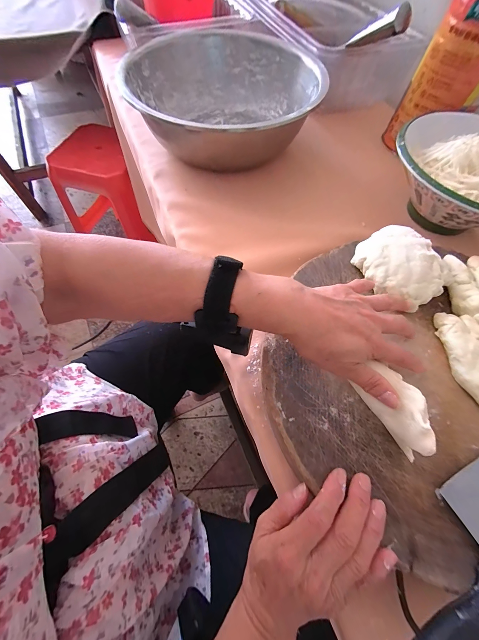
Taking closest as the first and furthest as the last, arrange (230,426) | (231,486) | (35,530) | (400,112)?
(35,530), (400,112), (231,486), (230,426)

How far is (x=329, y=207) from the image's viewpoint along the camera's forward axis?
1.859ft

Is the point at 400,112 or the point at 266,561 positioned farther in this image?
the point at 400,112

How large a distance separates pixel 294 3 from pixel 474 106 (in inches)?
17.15

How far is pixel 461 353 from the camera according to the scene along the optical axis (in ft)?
0.860

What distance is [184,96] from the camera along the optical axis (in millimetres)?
544

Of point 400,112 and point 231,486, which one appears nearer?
point 400,112

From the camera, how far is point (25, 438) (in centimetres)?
18.8

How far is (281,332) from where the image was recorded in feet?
0.697

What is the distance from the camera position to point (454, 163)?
1.142 feet

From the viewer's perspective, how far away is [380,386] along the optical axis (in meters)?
0.218

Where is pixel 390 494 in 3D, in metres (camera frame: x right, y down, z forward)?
(0.130, 0.151, 0.221)

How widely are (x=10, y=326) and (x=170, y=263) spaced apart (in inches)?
4.18

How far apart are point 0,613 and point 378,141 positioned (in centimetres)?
83.4

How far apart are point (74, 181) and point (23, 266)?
35.45 inches

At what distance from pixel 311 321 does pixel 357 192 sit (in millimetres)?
533

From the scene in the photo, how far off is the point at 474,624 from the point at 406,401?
0.143 meters

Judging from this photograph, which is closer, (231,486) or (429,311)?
(429,311)

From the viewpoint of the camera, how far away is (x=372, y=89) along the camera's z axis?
57.5cm

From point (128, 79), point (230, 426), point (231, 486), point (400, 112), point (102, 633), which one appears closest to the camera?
point (102, 633)

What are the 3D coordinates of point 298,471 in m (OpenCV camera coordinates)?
(0.054, 0.137, 0.230)

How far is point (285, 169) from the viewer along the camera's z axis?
1.661ft

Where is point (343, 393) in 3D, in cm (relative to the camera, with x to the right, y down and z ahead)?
(10.4, 7.3, 25.5)
